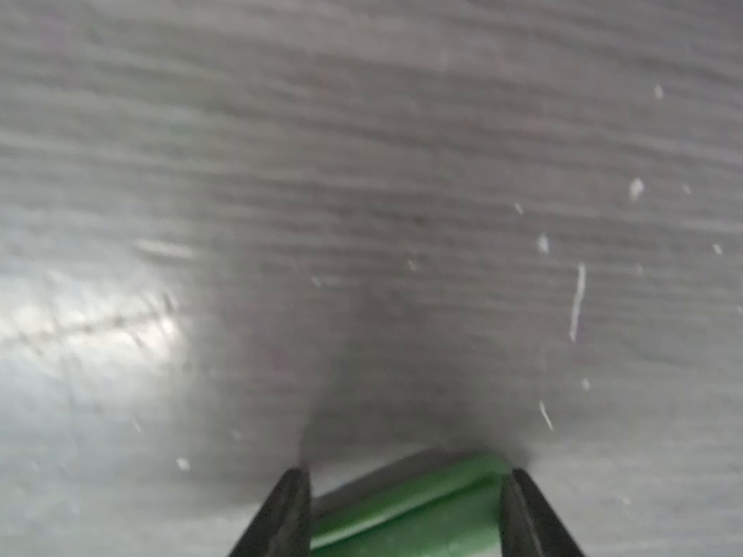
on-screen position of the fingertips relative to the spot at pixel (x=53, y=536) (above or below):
above
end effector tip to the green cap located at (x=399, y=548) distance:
0.6 in
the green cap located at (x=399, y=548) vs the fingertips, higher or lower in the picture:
lower
